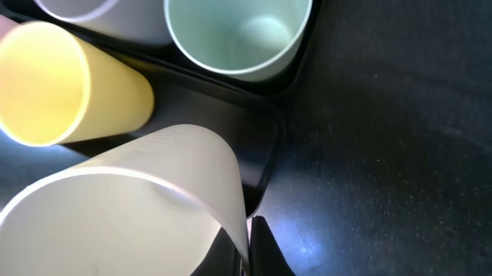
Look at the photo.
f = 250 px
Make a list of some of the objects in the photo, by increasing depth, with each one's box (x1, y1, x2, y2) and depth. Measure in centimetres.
1. yellow cup: [0, 21, 154, 146]; 17.7 cm
2. black plastic tray: [65, 45, 284, 217]; 21.1 cm
3. black plastic tray: [0, 0, 325, 96]; 21.5 cm

